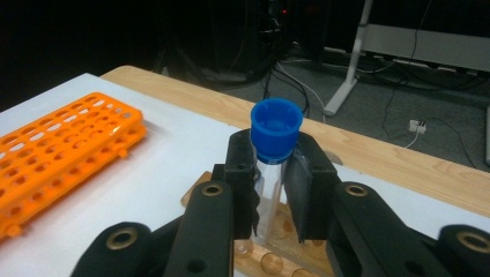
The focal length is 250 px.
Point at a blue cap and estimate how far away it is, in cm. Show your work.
Position in the image: (276, 114)
Edge pixels: (276, 98), (276, 163)
Size in the image = 163 - 98 = 65 px
Actual size: about 2.1 cm
Depth = focal length * actual size / size in the image = 250 * 2.1 / 65 = 8.1 cm
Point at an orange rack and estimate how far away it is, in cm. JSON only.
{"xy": [61, 147], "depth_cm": 30.7}
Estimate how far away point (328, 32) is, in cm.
196.2
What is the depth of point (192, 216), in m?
0.060
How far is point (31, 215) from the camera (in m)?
0.276
